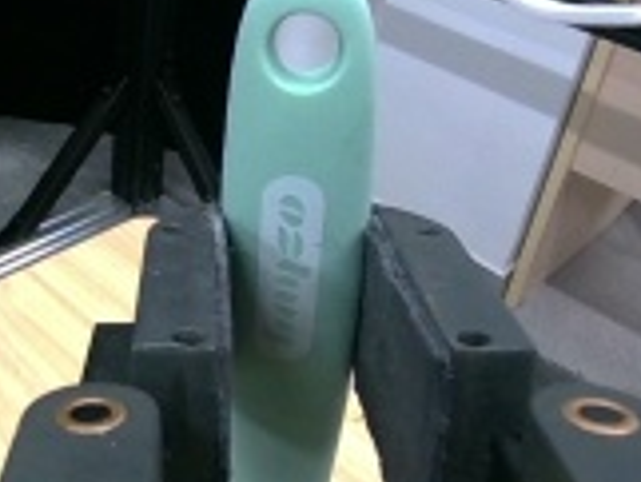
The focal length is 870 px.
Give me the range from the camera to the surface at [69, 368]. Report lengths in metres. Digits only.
0.605
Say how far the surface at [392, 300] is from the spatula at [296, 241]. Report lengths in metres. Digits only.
0.014
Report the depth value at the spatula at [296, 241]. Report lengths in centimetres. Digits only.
9.8
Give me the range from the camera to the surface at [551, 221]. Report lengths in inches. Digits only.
65.6
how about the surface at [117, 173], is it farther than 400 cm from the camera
No
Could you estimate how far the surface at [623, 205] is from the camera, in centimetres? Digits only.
209.9
